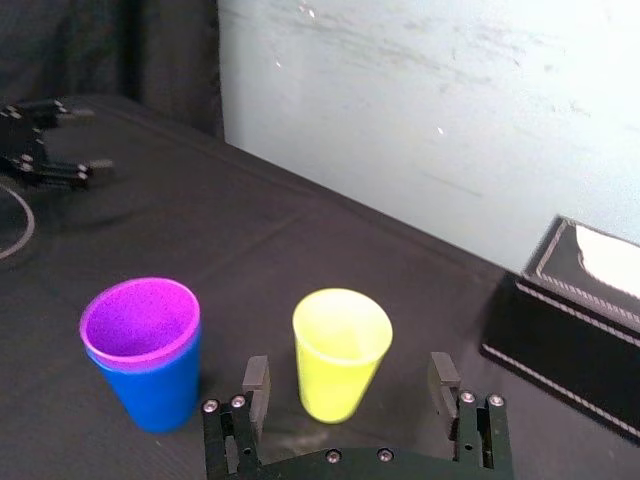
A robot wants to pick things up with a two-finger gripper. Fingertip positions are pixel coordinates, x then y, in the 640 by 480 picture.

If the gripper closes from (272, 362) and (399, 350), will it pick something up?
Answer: Yes

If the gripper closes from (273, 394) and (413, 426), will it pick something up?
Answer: No

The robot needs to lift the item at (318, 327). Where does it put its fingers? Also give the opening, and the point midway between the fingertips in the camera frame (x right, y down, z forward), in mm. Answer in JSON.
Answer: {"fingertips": [[276, 338], [398, 365]], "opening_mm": 86, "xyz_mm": [9, 73, 271]}

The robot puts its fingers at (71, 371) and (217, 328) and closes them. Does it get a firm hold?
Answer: Yes

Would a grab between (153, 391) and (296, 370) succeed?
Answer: No

